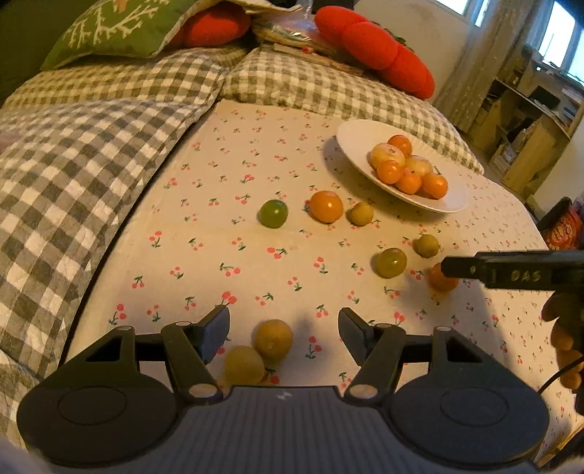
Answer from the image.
The depth of the green fruit seen at (x=273, y=213) is 0.252 m.
The depth of point (x=257, y=223) is 0.264 m.
The depth of point (x=484, y=329) is 0.238 m.
